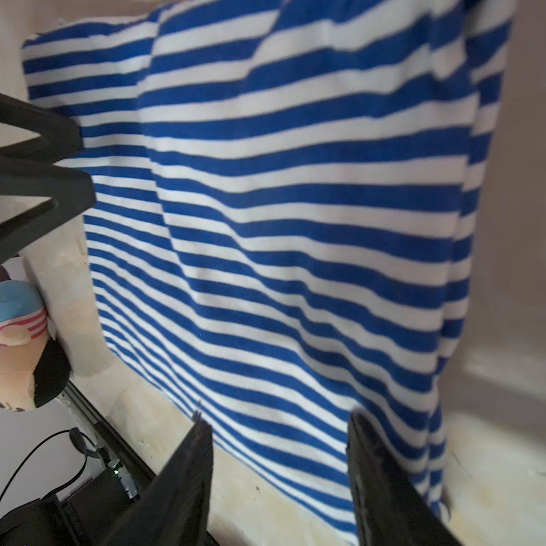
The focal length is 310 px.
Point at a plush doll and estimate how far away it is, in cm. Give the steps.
Position in the image: (25, 372)
Edge pixels: (1, 281), (33, 408)
Span in pixels = sqrt((33 - 1)**2 + (408 - 281)**2) = 131 px
True span ~ 17.2 cm
Depth = focal length * true span / span in pixels = 310 * 17.2 / 131 = 40.7 cm
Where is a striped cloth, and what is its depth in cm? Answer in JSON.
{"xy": [286, 128], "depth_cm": 8.0}
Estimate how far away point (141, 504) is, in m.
0.063
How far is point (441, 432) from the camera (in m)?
0.091
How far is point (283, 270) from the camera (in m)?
0.098
